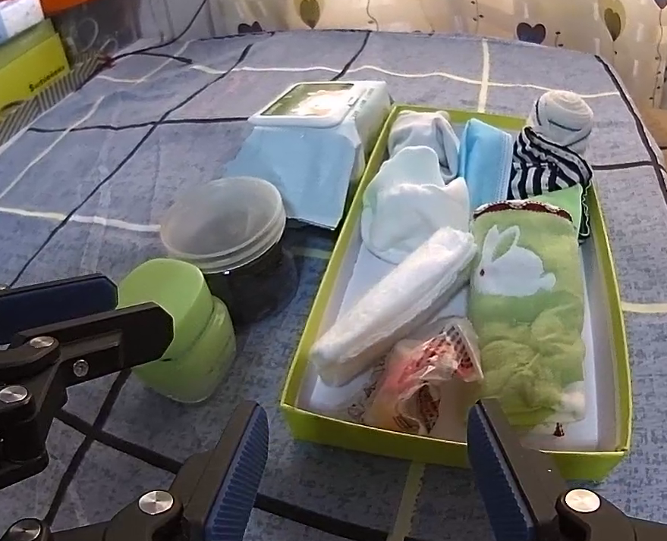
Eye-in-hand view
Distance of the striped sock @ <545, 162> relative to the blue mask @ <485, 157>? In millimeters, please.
Estimated: 43 mm.
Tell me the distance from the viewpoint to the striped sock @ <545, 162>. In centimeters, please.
Roughly 28 cm.
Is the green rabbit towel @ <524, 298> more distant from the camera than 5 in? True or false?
True
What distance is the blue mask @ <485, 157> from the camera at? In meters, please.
The blue mask @ <485, 157> sits about 0.28 m away.
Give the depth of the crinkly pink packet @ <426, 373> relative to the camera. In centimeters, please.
Estimated at 18 cm.
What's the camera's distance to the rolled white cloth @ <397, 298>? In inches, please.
That's 8 in.
